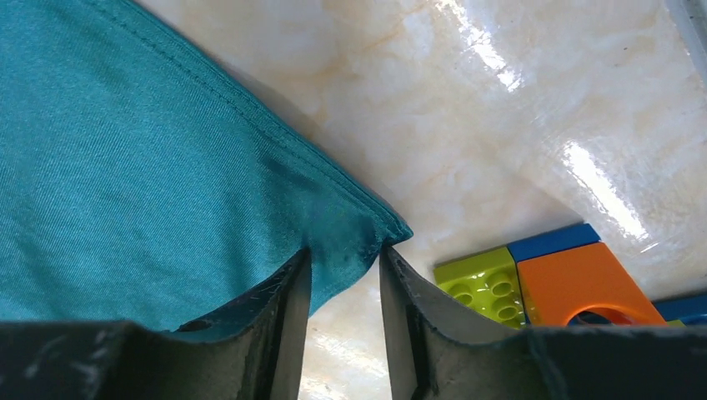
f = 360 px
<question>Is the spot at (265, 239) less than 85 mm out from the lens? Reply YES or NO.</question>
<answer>NO.</answer>
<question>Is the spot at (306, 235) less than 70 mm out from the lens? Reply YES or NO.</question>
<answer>NO.</answer>
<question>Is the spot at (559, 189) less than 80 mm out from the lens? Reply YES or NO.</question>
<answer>NO.</answer>
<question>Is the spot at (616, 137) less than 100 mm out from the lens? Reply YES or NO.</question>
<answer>NO.</answer>
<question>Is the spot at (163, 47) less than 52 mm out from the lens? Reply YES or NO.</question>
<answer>NO.</answer>
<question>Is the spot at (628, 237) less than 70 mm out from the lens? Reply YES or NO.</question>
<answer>NO.</answer>
